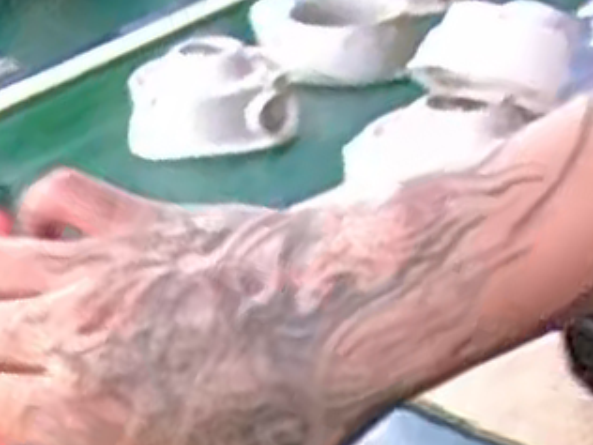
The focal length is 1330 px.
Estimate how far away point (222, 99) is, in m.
1.06
